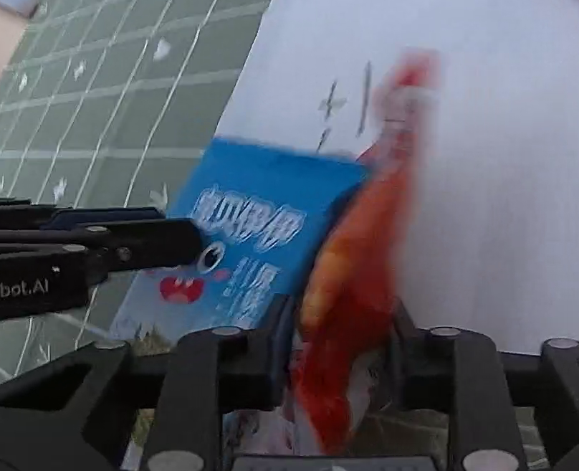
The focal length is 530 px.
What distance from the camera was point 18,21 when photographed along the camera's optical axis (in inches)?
40.86

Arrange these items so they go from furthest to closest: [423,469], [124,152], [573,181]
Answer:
[124,152] → [573,181] → [423,469]

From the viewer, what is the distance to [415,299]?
0.594 feet

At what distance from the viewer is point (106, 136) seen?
12.62 inches

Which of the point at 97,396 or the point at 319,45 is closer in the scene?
the point at 97,396

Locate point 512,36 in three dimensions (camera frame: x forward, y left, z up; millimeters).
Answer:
(197, -92, 81)

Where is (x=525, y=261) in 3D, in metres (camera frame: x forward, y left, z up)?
(0.165, -0.078, -0.010)

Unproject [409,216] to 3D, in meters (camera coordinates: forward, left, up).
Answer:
(0.194, -0.044, 0.007)

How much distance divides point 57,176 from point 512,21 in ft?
0.953

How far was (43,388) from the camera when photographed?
0.263ft

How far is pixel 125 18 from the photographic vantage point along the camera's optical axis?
0.378 metres

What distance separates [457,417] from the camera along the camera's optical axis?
69mm

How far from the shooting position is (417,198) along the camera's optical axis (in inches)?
7.68

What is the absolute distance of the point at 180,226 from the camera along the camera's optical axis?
0.655 feet

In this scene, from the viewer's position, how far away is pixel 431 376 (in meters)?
0.090

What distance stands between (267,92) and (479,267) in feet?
0.459

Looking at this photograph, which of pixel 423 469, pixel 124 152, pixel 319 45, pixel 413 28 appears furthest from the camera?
pixel 124 152

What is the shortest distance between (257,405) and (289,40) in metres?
0.217

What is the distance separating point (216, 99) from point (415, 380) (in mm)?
220

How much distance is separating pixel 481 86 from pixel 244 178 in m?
0.101

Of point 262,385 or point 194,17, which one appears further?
point 194,17

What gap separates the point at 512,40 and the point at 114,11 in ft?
1.065

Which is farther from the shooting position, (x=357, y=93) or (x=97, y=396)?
(x=357, y=93)
